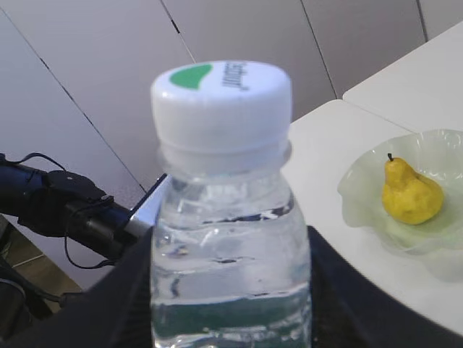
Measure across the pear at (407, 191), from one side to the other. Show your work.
True size ≈ 6.6 cm
Edge pixels: (391, 215), (419, 174)
Size in pixels = √((419 - 391)² + (215 - 174)²) = 50 px
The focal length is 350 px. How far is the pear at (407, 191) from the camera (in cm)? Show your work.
Depth = focal length · true size / size in pixels = 350 · 6.6 / 50 = 46.2 cm
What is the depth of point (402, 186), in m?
0.463
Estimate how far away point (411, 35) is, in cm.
134.4
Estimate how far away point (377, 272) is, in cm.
45.0
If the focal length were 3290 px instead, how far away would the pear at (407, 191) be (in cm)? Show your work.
Depth = focal length · true size / size in pixels = 3290 · 6.6 / 50 = 434.3 cm
